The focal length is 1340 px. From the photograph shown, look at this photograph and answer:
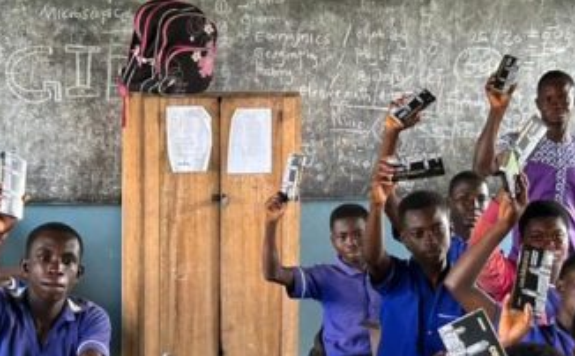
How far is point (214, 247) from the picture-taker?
232 inches

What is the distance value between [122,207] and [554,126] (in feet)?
6.31

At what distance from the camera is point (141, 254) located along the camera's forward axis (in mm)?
5861

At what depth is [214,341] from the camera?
592cm

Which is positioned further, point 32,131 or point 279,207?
point 32,131

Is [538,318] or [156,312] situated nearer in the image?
[538,318]

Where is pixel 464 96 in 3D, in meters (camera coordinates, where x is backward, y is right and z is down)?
(-6.51, 0.86, -0.40)

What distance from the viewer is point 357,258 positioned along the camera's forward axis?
4420 mm

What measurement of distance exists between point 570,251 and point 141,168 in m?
2.07

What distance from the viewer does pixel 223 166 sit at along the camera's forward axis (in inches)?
232

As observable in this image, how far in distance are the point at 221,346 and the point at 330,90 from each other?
1.32 metres

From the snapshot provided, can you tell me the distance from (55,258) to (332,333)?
116cm

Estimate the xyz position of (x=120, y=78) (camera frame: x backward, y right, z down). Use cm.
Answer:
(-599, -74, -44)

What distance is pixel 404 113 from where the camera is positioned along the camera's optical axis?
13.4 ft

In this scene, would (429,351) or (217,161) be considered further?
(217,161)

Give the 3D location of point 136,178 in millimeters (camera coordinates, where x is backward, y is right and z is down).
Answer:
(-5853, -654, 4)

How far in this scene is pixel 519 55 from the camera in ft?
21.6

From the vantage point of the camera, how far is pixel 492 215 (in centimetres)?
341

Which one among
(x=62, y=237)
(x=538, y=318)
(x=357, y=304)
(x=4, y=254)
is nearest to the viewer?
(x=538, y=318)

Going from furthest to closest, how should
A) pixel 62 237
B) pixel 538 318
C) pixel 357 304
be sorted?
pixel 357 304 → pixel 62 237 → pixel 538 318

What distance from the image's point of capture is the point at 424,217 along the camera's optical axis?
3866mm

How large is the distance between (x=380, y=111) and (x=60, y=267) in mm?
3080

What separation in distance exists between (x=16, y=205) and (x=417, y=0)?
372 centimetres
